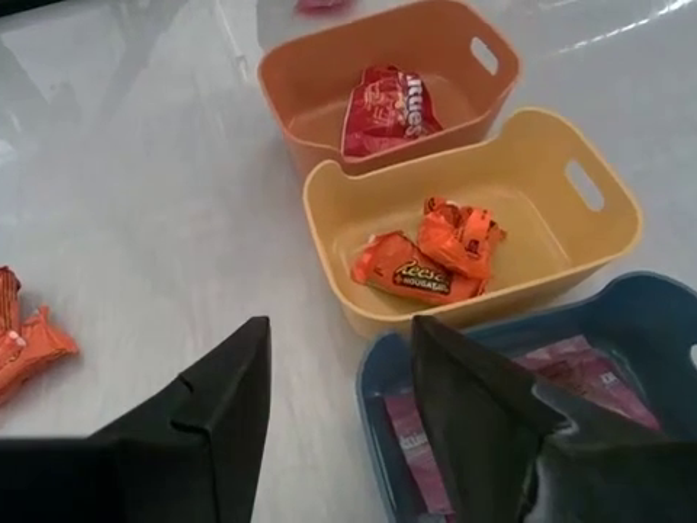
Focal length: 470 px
In the pointing direction, the distance still to close between the jaws and the red pack at (389,118) is 25 centimeters.
In the pointing direction, the distance still to close between the jaws and the orange tray at (423,37) is 28 centimeters.
In the pointing direction, the distance still to close between the jaws and the pink pack at (568,362) is 11 centimeters.
